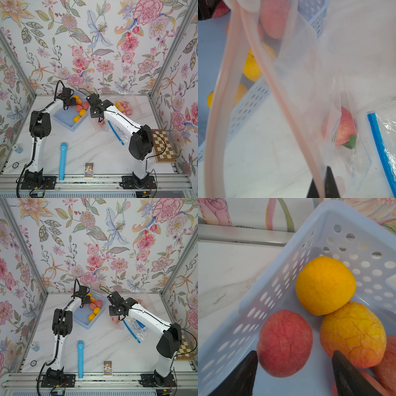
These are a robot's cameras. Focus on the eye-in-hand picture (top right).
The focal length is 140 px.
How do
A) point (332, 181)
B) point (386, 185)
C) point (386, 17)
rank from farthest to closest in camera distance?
1. point (386, 17)
2. point (386, 185)
3. point (332, 181)

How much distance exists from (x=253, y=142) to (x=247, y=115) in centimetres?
4.9

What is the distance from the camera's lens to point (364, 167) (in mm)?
247

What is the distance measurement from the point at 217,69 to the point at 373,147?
1.110ft

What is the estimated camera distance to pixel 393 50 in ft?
0.842

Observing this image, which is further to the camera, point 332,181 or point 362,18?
point 362,18

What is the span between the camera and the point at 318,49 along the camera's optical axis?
283mm

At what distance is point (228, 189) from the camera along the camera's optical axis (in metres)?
0.291

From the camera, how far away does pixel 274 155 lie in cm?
28.1

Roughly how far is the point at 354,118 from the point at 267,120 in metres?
0.169

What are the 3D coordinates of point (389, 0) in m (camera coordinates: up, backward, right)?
(0.199, -0.269, 0.201)

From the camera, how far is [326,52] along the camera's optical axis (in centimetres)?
28.1

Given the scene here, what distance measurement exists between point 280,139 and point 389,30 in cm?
30.6

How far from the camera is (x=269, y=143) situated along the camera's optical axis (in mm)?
285

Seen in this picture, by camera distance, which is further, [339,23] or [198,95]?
[198,95]

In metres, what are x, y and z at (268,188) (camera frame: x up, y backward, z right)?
(-0.153, -0.277, -0.049)

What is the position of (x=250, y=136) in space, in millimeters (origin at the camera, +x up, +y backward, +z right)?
(-66, -293, -85)

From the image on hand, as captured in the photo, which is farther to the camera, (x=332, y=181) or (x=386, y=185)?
(x=386, y=185)

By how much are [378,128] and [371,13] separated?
0.224 m

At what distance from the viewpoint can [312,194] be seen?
71 mm

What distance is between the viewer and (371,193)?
0.788 feet

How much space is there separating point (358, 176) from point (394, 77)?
0.194m

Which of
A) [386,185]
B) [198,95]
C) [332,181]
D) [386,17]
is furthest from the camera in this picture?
[198,95]
